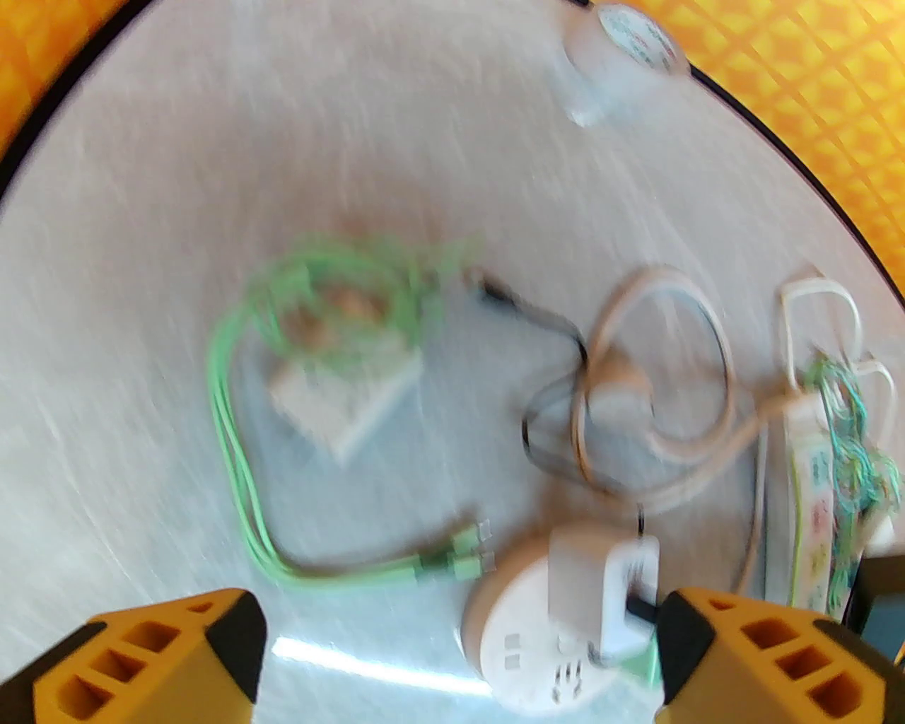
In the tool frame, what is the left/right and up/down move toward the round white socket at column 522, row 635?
Right by 5 centimetres, then down by 13 centimetres
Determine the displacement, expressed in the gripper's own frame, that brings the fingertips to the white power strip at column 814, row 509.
Right by 31 centimetres, then down by 14 centimetres, then forward by 13 centimetres
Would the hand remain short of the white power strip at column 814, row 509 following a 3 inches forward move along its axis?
Yes
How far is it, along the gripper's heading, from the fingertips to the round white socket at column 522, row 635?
7 centimetres
